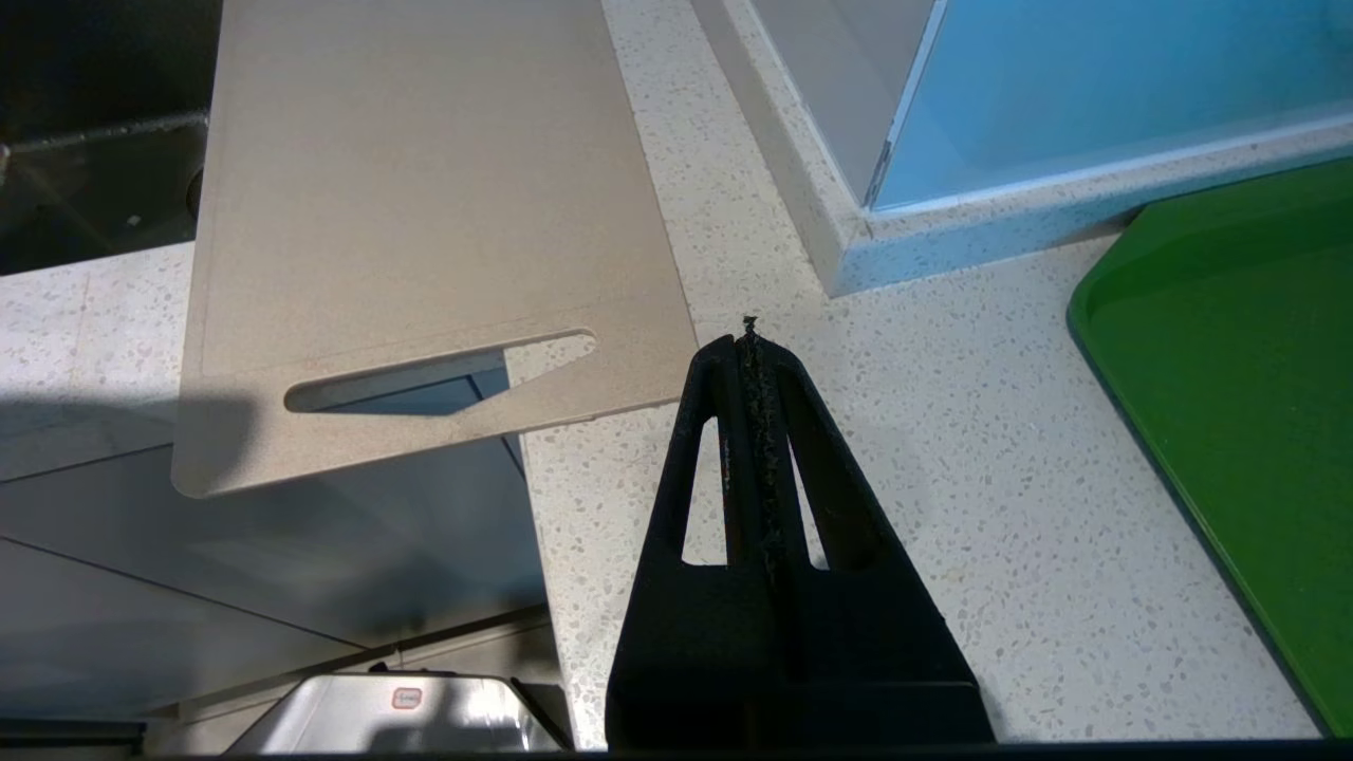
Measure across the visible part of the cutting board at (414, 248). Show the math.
Real size ≈ 26.4 cm
Edges: (197, 248), (669, 248)
Size in the image = 669 - 197 = 472 px
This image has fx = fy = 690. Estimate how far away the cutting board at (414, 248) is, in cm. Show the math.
Distance from the camera = focal length × real size / size in the image = 690 × 26.4 / 472 = 38.6 cm
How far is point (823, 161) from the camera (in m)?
0.343
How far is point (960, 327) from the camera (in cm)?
34.5
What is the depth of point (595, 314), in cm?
35.3
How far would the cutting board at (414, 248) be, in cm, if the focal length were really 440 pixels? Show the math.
Distance from the camera = focal length × real size / size in the image = 440 × 26.4 / 472 = 24.6 cm
